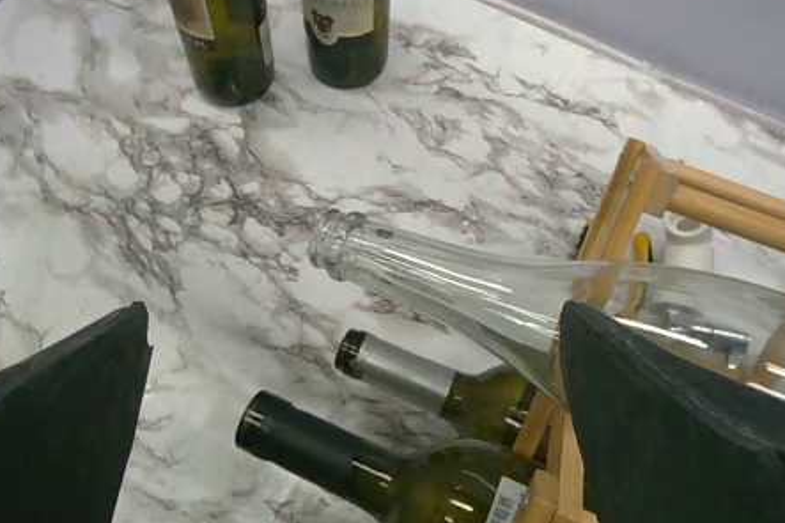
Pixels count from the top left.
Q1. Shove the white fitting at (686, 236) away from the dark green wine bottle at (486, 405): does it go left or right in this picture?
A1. right

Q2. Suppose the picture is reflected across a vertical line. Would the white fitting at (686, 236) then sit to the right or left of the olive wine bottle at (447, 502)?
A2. left

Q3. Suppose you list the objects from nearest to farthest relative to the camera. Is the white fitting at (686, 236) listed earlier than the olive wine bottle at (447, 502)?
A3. no

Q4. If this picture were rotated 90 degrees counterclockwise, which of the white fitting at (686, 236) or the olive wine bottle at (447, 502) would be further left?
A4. the white fitting

